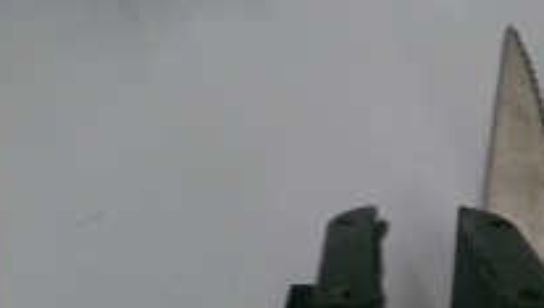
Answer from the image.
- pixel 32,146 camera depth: 0.176 meters
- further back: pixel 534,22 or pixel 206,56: Pixel 206,56
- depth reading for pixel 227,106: 0.163 meters
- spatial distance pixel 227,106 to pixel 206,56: 0.020 meters
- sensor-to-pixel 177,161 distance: 0.159 meters
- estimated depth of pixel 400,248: 0.129 meters
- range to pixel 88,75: 0.184 meters
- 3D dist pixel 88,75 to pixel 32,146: 0.026 meters
